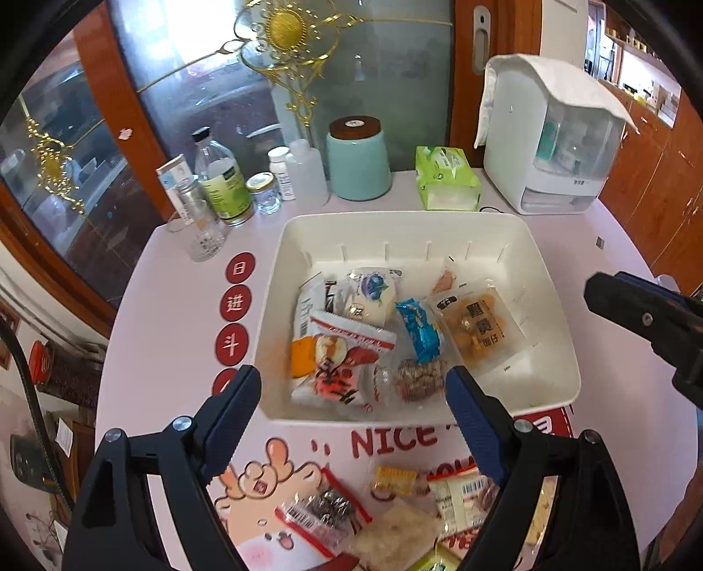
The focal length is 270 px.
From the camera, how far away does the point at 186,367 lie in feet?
1.068

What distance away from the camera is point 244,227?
46.5 centimetres

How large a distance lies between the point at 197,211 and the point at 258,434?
1.305 ft

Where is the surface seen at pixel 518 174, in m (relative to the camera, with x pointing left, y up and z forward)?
(-0.282, 0.206, 0.352)

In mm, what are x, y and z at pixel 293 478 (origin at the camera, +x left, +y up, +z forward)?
(61, -197, 242)

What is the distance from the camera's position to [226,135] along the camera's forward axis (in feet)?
1.350

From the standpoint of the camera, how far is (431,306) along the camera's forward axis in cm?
29.5

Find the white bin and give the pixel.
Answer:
(553,315)

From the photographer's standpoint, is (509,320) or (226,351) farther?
(226,351)

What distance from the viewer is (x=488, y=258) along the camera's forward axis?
0.359 meters

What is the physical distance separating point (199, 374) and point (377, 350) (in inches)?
9.67

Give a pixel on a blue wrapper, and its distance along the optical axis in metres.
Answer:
(420, 330), 0.277 metres

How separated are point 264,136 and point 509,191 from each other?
1.538 feet

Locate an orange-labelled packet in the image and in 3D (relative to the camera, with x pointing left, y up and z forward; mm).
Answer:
(476,324), at (-138, -29, 270)

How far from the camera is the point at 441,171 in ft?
1.275

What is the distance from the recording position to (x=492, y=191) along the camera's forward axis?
453 mm

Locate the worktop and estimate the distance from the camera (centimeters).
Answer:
[167,308], 38.6 centimeters

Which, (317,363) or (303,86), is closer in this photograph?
(317,363)

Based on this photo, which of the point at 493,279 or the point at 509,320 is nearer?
the point at 509,320

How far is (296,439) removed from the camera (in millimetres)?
267

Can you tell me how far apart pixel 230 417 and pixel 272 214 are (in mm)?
456
